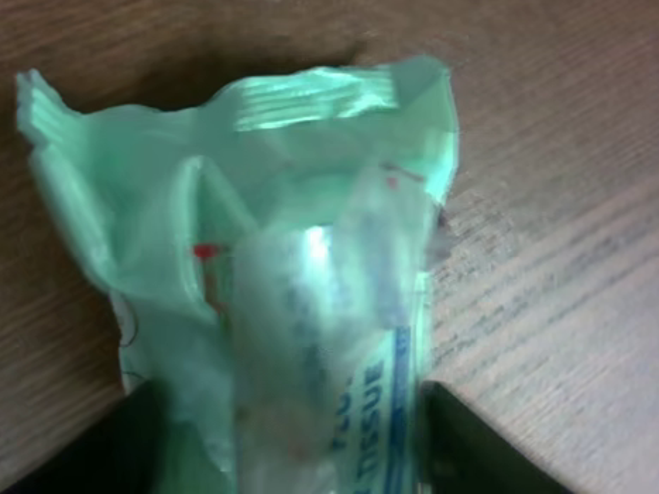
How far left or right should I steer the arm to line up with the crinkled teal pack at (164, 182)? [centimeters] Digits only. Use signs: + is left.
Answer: 1.9
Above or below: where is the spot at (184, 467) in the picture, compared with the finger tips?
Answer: below
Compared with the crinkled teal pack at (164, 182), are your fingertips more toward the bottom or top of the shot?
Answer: bottom
